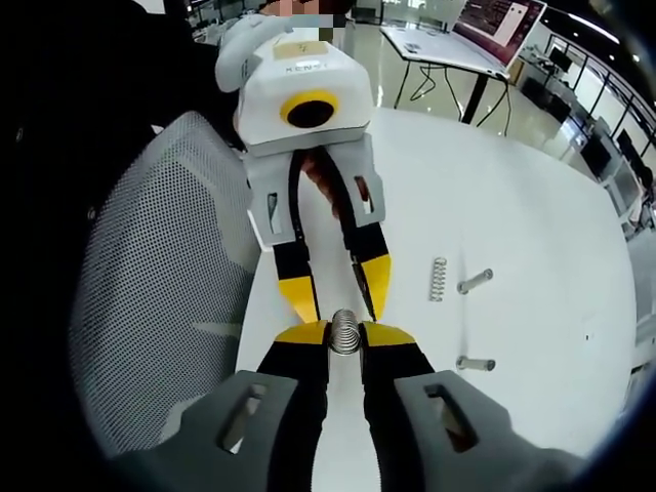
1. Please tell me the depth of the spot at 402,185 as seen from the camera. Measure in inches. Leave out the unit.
12.4
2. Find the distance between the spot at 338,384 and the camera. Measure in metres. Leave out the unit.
0.183
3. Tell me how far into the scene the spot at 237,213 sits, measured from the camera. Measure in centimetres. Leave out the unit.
25.0
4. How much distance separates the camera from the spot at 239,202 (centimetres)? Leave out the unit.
25.2
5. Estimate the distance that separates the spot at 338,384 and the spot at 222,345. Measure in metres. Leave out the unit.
0.145
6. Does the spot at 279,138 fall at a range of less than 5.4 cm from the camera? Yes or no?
No
